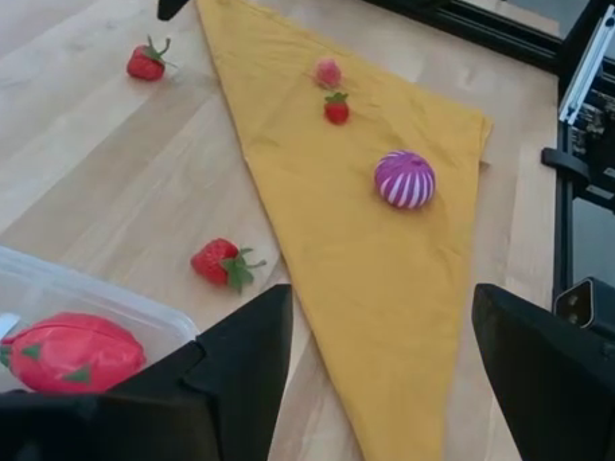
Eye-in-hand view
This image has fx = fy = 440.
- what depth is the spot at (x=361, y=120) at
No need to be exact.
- Estimated at 46 centimetres.
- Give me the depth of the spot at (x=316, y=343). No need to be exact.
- 30 centimetres, roughly.
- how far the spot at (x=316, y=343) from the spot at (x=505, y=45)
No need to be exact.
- roughly 53 centimetres
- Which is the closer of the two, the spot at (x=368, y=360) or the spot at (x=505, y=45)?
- The spot at (x=368, y=360).
